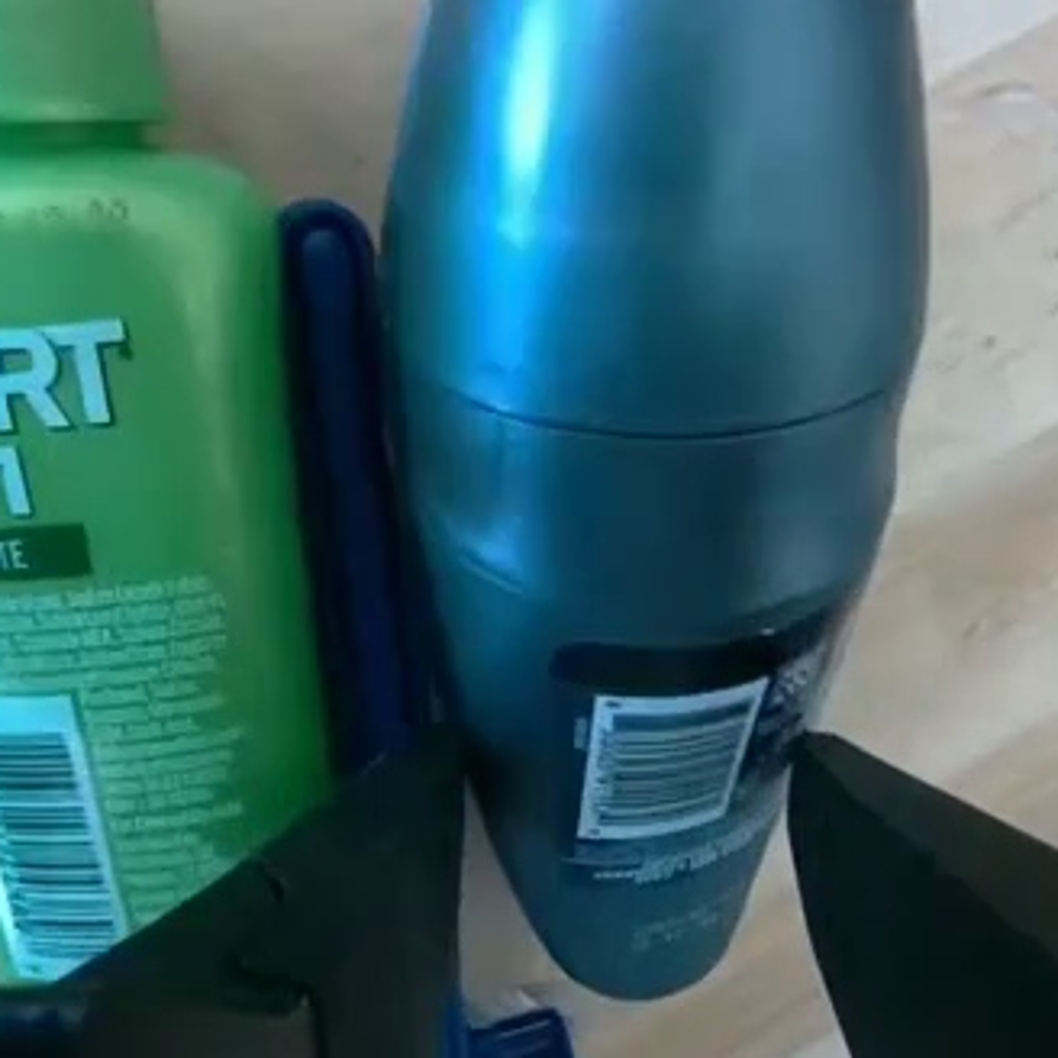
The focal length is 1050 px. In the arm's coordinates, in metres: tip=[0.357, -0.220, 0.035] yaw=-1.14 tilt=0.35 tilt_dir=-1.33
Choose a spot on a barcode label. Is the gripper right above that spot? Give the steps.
Barcode label: pixel (659, 759)
Going straight down, the gripper lands at: (628, 771)
Gap right in the image: about -0.002 m
Gap up in the image: about 0.008 m
Image right, in the arm's axes = (cos(yaw), sin(yaw)) = (cos(-1.14), sin(-1.14)) = (0.418, -0.909)
Image up, in the arm's axes = (-sin(yaw), cos(yaw)) = (0.909, 0.418)
Move = gap right * image right + gap up * image up = -0.002 * (0.418, -0.909) + 0.008 * (0.909, 0.418) = (0.006, 0.005) m
Target = tip + move = (0.357, -0.220) + (0.006, 0.005) = (0.363, -0.215) m
Distance to move = sqrt(0.006^2 + 0.005^2) = 0.008 m
Lined up (within 0.02 m)? 0.008 < 0.02, so yes
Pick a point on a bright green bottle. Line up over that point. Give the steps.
Bright green bottle: pixel (43, 485)
Going straight down, the gripper lands at: (628, 771)
Gap right in the image: about -0.050 m
Gap up in the image: about 0.036 m
Image right, in the arm's axes = (cos(yaw), sin(yaw)) = (cos(-1.14), sin(-1.14)) = (0.418, -0.909)
Image up, in the arm's axes = (-sin(yaw), cos(yaw)) = (0.909, 0.418)
Move = gap right * image right + gap up * image up = -0.050 * (0.418, -0.909) + 0.036 * (0.909, 0.418) = (0.012, 0.060) m
Target = tip + move = (0.357, -0.220) + (0.012, 0.060) = (0.369, -0.160) m
Distance to move = sqrt(0.012^2 + 0.060^2) = 0.061 m
Lined up before the move (within 0.02 m)? 0.061 >= 0.02, so no
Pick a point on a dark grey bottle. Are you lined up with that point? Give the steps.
Dark grey bottle: pixel (643, 485)
Going straight down, the gripper lands at: (628, 771)
Gap right in the image: about -0.006 m
Gap up in the image: about 0.036 m
Image right, in the arm's axes = (cos(yaw), sin(yaw)) = (cos(-1.14), sin(-1.14)) = (0.418, -0.909)
Image up, in the arm's axes = (-sin(yaw), cos(yaw)) = (0.909, 0.418)
Move = gap right * image right + gap up * image up = -0.006 * (0.418, -0.909) + 0.036 * (0.909, 0.418) = (0.030, 0.021) m
Target = tip + move = (0.357, -0.220) + (0.030, 0.021) = (0.387, -0.199) m
Distance to move = sqrt(0.030^2 + 0.021^2) = 0.037 m
Lined up (within 0.02 m)? 0.037 >= 0.02, so no
